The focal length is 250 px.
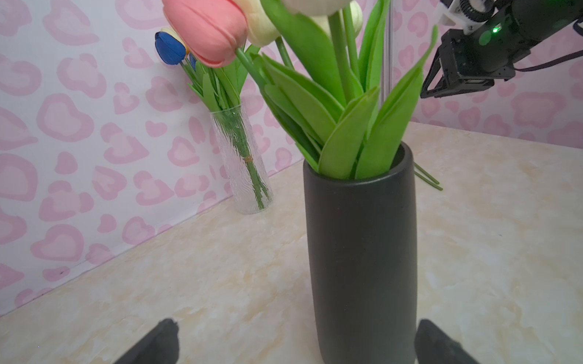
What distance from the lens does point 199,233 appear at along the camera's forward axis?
49.4 centimetres

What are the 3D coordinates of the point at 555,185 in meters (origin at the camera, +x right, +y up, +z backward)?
(0.436, -0.007, -0.402)

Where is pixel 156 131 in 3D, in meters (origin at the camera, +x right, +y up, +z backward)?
(-0.269, 0.093, -0.499)

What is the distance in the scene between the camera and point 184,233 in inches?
19.86

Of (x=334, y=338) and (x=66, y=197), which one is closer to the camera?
(x=334, y=338)

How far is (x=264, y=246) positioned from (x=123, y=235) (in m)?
0.317

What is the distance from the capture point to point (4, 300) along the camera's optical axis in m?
0.435

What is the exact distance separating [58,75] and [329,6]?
1.675ft

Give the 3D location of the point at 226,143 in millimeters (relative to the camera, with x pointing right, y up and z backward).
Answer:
(-120, 65, -462)

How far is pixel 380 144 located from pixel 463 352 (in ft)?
0.277

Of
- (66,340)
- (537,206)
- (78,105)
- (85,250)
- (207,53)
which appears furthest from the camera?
(85,250)

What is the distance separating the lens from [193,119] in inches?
20.92

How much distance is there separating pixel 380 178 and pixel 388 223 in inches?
1.10

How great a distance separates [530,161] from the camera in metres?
0.469

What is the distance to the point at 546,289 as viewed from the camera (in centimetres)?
27.2

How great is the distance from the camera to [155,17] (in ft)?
1.487

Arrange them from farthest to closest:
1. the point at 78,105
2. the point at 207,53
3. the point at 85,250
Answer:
the point at 85,250
the point at 78,105
the point at 207,53

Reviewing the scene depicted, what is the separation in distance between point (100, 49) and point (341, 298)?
520mm

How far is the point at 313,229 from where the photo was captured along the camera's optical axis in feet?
0.541

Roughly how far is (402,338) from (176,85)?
529 millimetres

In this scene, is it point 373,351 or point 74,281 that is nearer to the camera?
point 373,351

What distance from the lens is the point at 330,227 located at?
0.151 meters
